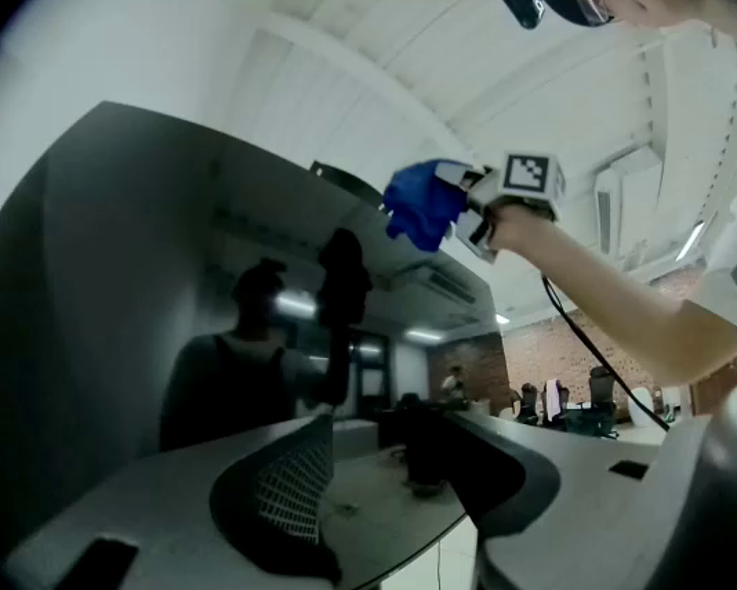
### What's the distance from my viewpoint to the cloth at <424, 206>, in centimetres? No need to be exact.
29

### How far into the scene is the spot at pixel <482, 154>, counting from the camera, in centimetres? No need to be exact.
135

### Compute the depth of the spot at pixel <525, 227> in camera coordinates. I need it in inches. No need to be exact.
8

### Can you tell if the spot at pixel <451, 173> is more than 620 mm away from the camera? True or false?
false

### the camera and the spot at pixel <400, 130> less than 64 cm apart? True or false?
false

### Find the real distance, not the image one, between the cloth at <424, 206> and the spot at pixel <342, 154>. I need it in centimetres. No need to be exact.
152

